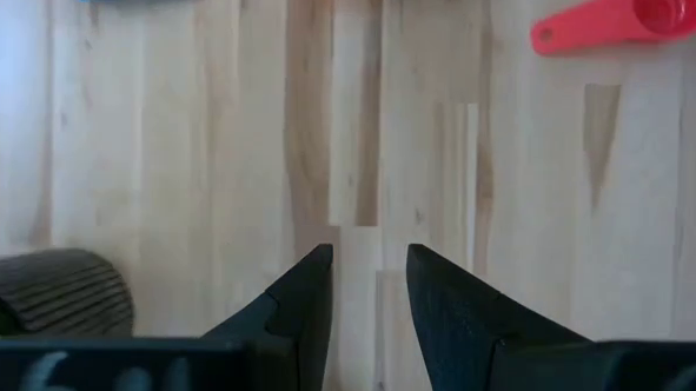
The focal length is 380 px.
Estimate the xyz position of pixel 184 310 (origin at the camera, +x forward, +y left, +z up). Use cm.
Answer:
(35.7, 15.5, -10.9)

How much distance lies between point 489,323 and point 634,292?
14.72 inches

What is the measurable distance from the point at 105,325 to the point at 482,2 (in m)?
0.43

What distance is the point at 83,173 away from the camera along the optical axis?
0.36 meters

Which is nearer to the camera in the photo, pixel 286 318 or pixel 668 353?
pixel 668 353

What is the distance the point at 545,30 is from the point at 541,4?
0.03 metres

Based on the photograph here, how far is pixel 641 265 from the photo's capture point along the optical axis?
0.35 m

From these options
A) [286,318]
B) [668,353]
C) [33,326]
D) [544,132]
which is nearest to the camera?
[668,353]

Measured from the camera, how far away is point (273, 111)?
1.152 feet

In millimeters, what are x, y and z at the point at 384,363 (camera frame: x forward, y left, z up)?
(353, -34, -156)

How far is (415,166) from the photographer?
0.35 m

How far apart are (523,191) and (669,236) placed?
13.6cm

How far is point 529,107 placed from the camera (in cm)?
34.6

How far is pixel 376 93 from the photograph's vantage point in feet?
1.15

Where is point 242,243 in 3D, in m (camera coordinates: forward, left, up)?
(0.354, 0.099, -0.045)

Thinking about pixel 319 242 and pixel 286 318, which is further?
pixel 319 242

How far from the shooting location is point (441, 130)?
0.35 meters

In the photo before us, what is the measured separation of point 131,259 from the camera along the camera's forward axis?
35.7 cm

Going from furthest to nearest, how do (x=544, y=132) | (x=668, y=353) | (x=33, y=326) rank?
(x=544, y=132) > (x=33, y=326) > (x=668, y=353)

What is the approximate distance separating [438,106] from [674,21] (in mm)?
206

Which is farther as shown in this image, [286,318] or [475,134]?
[475,134]

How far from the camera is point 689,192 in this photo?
343 mm

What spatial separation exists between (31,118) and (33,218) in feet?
0.32
